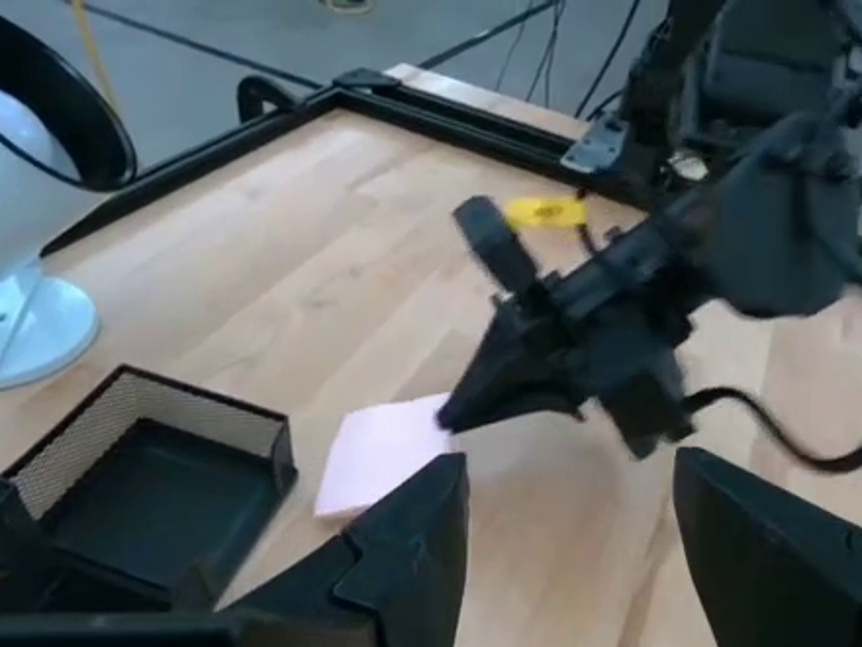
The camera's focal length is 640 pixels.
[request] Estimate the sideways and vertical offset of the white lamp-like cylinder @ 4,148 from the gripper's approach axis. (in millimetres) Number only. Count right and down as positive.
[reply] (-245, -48)
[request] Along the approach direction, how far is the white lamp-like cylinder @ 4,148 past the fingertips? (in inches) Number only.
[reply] 8
